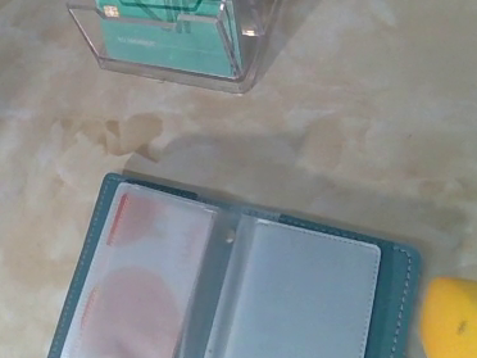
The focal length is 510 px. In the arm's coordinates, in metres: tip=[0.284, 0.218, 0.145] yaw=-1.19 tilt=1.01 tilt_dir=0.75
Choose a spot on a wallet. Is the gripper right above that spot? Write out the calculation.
Wallet: at (300, 313)
Going straight down, the gripper lands at: (339, 330)
Gap right in the image ≈ -0.014 m
Gap up in the image ≈ 0.007 m
Image right, in the arm's axes = (cos(yaw), sin(yaw)) = (cos(-1.19), sin(-1.19)) = (0.372, -0.928)
Image up, in the arm's axes = (-sin(yaw), cos(yaw)) = (0.928, 0.372)
Move = gap right · image right + gap up · image up = -0.014 · (0.372, -0.928) + 0.007 · (0.928, 0.372) = (0.001, 0.016) m
Goal = tip + move = (0.284, 0.218) + (0.001, 0.016) = (0.285, 0.234) m
Distance to move = √(0.001² + 0.016²) = 0.016 m
Lined up (within 0.02 m)? 0.016 < 0.02, so yes
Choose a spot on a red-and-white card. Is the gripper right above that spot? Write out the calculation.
Red-and-white card: at (133, 294)
Going straight down, the gripper lands at: (339, 330)
Gap right in the image ≈ -0.091 m
Gap up in the image ≈ 0.018 m
Image right, in the arm's axes = (cos(yaw), sin(yaw)) = (cos(-1.19), sin(-1.19)) = (0.372, -0.928)
Image up, in the arm's axes = (-sin(yaw), cos(yaw)) = (0.928, 0.372)
Move = gap right · image right + gap up · image up = -0.091 · (0.372, -0.928) + 0.018 · (0.928, 0.372) = (-0.017, 0.091) m
Goal = tip + move = (0.284, 0.218) + (-0.017, 0.091) = (0.267, 0.309) m
Distance to move = √((-0.017)² + 0.091²) = 0.093 m
Lined up (within 0.02 m)? 0.093 ≥ 0.02, so no
